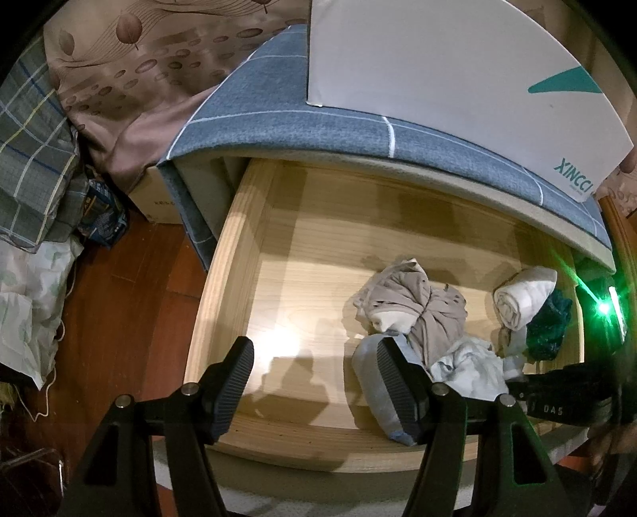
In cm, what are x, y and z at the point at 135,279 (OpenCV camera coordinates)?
(-49.3, 1.5, 54.5)

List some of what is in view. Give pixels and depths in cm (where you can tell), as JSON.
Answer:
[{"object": "blue checked cover", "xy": [303, 131], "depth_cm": 11.0}, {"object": "white roll", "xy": [522, 294], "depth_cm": 20.1}, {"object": "red-brown wood floor", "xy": [131, 302], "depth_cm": 52.2}, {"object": "light blue roll", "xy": [374, 382], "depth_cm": 16.5}, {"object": "pale wooden drawer", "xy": [255, 223], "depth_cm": 20.4}, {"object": "white box", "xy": [458, 72]}]

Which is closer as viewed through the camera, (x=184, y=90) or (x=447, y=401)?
(x=447, y=401)

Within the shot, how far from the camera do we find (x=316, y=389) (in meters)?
0.20

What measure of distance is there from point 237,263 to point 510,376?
26.8 centimetres

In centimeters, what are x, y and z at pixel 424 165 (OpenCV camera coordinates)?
(5.9, -5.9, 11.4)

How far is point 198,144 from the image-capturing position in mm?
110

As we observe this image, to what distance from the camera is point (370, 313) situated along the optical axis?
188mm

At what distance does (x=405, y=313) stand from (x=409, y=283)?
30 mm

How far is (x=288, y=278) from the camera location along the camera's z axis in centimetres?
23.4

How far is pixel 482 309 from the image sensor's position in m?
0.23

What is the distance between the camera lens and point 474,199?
0.403ft

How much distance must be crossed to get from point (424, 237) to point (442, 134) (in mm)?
155

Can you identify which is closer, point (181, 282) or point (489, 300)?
point (489, 300)

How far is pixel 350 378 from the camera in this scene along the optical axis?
205mm

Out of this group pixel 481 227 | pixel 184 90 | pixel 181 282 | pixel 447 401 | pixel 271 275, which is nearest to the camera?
pixel 447 401

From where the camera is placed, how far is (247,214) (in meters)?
0.18

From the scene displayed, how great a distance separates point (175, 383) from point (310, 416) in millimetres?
439
